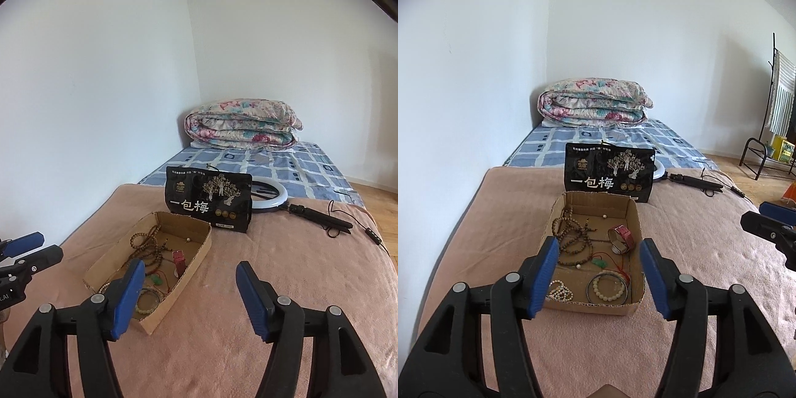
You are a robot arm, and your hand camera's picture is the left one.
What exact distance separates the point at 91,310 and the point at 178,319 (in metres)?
0.272

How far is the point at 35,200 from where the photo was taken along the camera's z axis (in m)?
0.389

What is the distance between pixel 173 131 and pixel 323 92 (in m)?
1.293

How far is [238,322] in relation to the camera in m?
0.268

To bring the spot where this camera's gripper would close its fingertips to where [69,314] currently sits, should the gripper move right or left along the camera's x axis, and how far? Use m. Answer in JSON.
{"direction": "left", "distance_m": 0.053}

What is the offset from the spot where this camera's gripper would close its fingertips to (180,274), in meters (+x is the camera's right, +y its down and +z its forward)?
(-0.027, 0.095, 0.205)

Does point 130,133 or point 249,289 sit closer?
point 249,289

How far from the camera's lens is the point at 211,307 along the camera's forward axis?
29.8cm

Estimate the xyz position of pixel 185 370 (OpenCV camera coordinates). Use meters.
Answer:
(-0.016, 0.258, 0.196)

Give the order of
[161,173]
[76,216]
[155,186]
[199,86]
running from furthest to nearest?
[199,86] → [161,173] → [155,186] → [76,216]

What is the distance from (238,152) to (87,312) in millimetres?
1145

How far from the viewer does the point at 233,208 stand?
0.458 metres

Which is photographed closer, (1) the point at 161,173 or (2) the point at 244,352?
(2) the point at 244,352

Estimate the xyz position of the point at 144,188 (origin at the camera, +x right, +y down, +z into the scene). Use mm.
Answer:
(-215, -42, 719)

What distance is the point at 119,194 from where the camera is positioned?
693mm

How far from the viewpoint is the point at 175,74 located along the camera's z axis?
105.6cm

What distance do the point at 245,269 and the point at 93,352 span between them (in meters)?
0.089

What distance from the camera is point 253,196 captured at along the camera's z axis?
61.9 cm

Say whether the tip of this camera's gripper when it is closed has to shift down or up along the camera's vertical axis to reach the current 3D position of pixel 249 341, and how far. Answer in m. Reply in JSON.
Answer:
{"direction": "down", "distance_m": 0.180}

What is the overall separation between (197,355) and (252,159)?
94.7cm

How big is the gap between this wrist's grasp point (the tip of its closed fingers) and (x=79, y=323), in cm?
8.5

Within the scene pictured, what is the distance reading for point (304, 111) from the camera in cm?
128.5

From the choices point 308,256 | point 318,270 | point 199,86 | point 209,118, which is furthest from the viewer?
point 199,86

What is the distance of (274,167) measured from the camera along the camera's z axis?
2.927 ft

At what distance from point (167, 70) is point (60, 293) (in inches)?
47.91

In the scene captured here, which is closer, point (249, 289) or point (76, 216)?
point (249, 289)

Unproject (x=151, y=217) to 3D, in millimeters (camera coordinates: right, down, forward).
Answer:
(-122, 47, 470)
